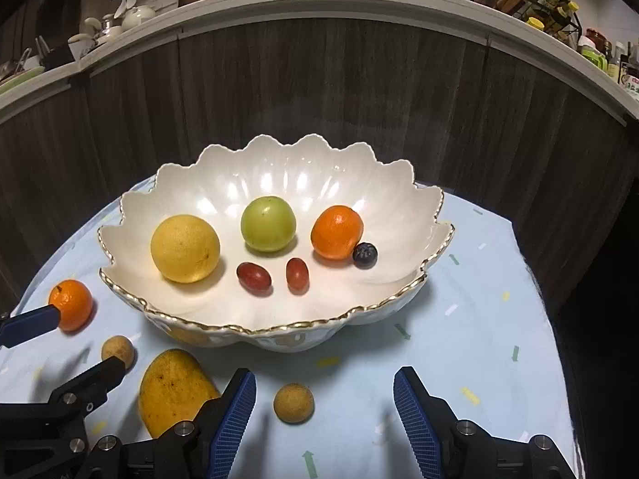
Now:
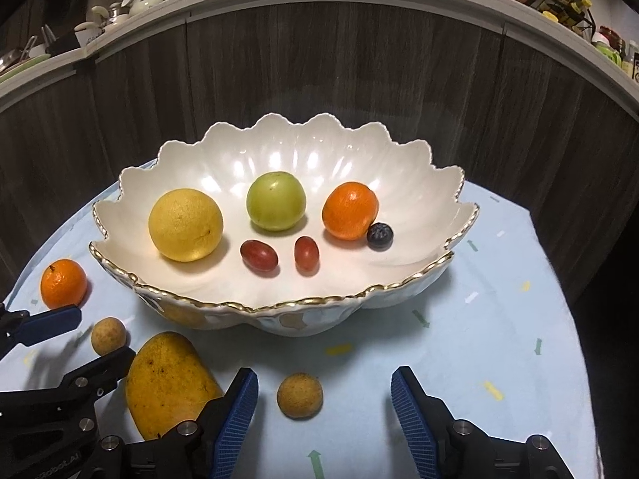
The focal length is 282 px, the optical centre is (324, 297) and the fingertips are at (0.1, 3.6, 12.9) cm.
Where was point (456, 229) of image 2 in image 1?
[433, 250]
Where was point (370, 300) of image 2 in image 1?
[353, 320]
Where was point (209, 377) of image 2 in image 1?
[213, 388]
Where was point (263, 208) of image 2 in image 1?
[256, 232]
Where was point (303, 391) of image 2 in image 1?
[296, 400]
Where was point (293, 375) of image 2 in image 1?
[287, 385]
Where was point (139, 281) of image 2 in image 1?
[150, 306]
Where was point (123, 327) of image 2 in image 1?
[131, 344]
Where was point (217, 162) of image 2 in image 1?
[211, 184]
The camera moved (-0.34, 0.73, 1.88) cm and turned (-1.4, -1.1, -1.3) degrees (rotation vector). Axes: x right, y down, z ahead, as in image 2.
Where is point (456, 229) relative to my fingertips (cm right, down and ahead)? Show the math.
In image 1: (433, 250)
Lens distortion: too large to triangulate
Depth ≈ 15.0 cm
Right of the camera ≈ 7.8 cm
Down from the camera ≈ -4.0 cm
Offset = (right, down, depth) − fingertips = (7.8, -4.0, 15.0) − (0.1, 3.6, 12.9) = (7.7, -7.6, 2.1) cm
Between the fingers? no
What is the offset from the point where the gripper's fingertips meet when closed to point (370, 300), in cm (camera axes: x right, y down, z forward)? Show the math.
In image 1: (353, 320)
Lens distortion: small
With the camera's turn undone = (353, 320) rotated by (1.4, 1.1, 1.3) degrees = (358, 314)
Shift in y = 314 − 300 = 14 px
Pixels from centre = 314 − 297 = 17 px
Depth = (focal length × move down − pixels from centre × move ahead) ÷ shift = (282 × 0.73 − 17 × 1.88) ÷ 14 = (205.86 − 31.96) ÷ 14 = 173.9 ÷ 14 = 12.4 cm
Right of the camera = (x − centre x) × depth ÷ focal length = (370 − 324) × 12.4 ÷ 282 = 2.0 cm
Down from the camera = (y − centre y) × depth ÷ focal length = (300 − 297) × 12.4 ÷ 282 = 0.1 cm
Offset = (right, down, depth) − fingertips = (2.0, 0.1, 12.4) − (0.1, 3.6, 12.9) = (1.9, -3.5, -0.5) cm
Between the fingers? no
